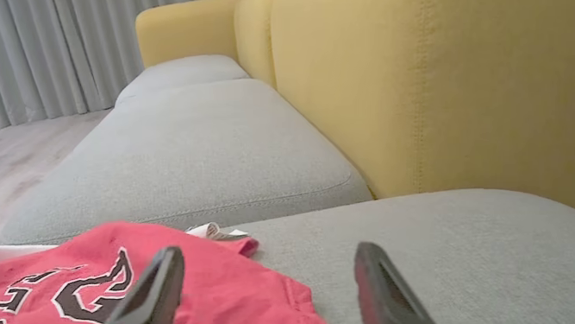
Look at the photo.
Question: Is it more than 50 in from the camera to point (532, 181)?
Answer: No.

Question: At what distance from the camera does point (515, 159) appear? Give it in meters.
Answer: It's 0.576 m away.

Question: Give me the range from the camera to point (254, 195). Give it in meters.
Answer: It's roughly 0.582 m from the lens.

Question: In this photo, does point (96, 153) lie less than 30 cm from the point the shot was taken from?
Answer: No.

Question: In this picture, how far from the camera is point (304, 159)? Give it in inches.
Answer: Approximately 26.2 in.

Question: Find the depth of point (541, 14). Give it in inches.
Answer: Around 20.6 in.

